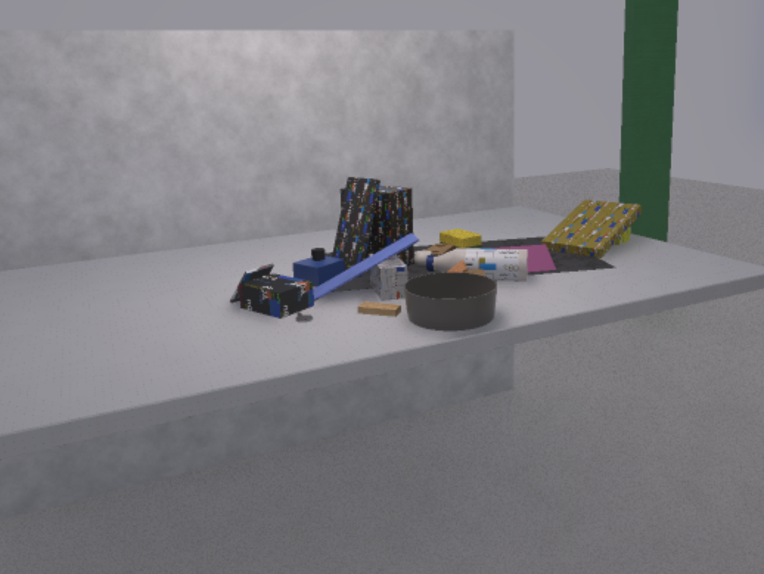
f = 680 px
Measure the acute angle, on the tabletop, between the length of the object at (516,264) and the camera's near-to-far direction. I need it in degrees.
about 76 degrees
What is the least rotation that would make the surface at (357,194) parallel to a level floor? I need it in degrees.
about 69 degrees
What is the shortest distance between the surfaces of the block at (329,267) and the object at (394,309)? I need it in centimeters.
about 16 cm
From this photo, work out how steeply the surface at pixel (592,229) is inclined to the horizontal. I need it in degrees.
about 18 degrees
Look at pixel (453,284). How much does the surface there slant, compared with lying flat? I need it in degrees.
about 85 degrees
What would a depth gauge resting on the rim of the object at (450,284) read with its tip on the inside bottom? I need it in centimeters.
about 5 cm
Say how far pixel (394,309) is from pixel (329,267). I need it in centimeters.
about 23 cm
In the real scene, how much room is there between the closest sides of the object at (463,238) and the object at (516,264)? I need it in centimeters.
about 18 cm
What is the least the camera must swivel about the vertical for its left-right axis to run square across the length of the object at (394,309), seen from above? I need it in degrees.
about 68 degrees
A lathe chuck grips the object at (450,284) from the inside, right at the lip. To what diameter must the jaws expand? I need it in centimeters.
about 14 cm
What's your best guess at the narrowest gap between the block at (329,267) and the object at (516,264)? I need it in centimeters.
about 16 cm
